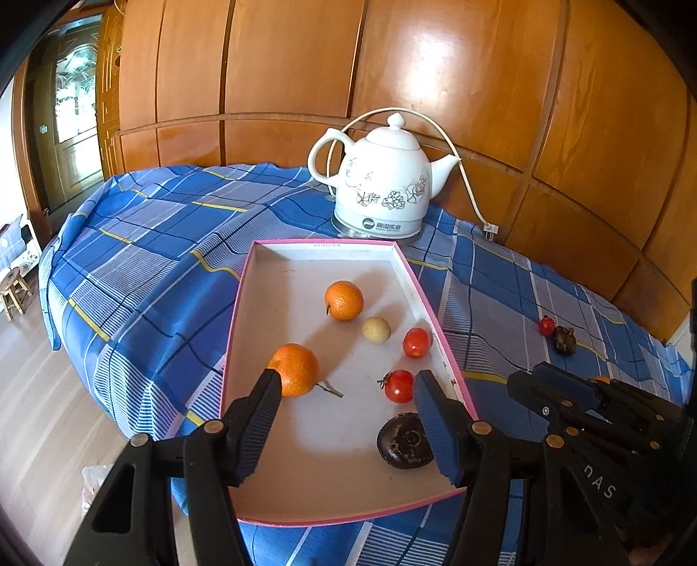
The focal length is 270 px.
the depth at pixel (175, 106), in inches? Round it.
approximately 22 in
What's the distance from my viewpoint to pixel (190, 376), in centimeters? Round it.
approximately 20 cm
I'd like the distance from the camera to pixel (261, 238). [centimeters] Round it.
approximately 38 cm
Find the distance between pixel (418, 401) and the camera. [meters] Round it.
approximately 0.11 m
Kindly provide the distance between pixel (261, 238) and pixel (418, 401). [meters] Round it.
approximately 0.34 m
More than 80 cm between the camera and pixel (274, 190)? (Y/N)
N
